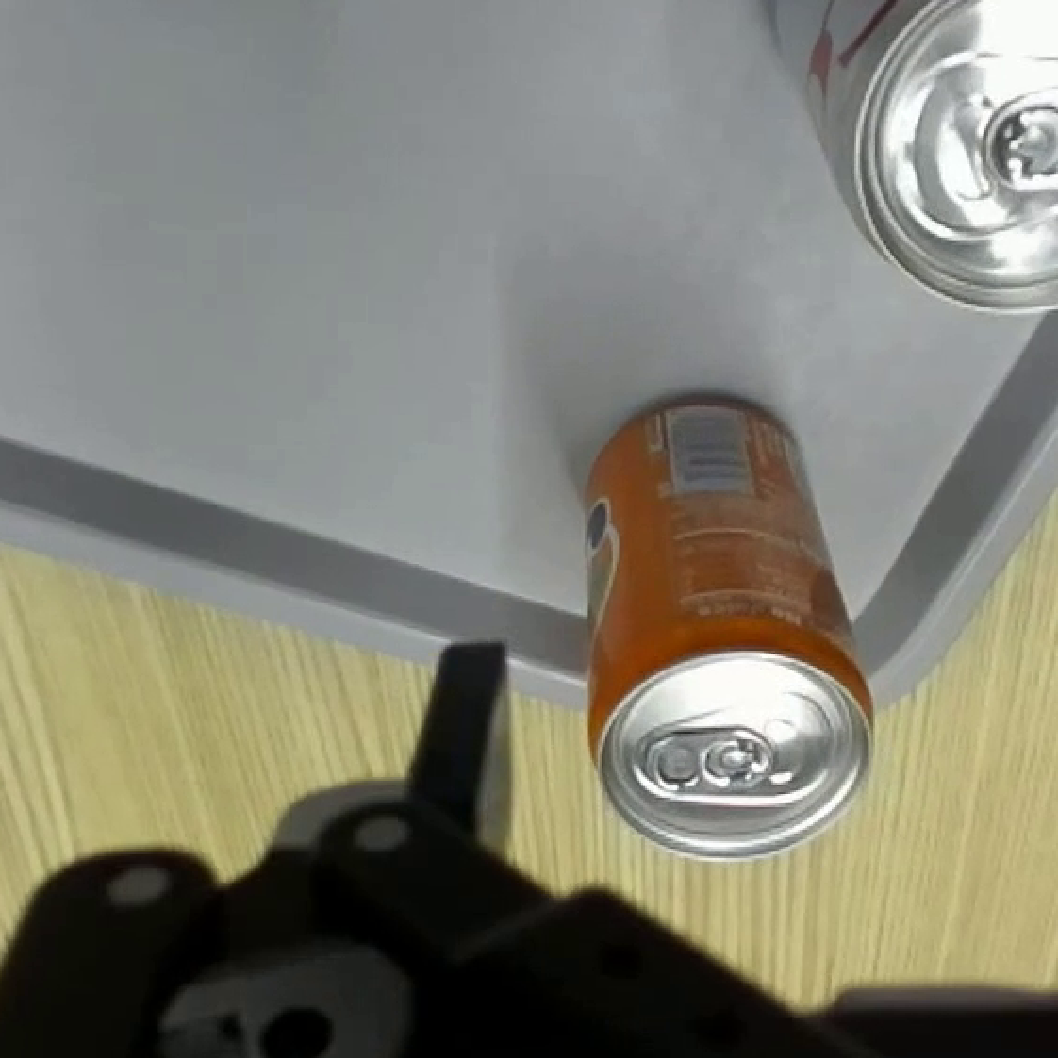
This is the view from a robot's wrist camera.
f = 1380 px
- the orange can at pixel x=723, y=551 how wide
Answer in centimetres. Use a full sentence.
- From the image, the width of the orange can at pixel x=723, y=551 is estimated at 5.3 cm.
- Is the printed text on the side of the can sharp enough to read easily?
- No, it's blurry
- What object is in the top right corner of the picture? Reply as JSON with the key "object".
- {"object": "drink can"}
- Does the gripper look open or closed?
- Open, as far as visible
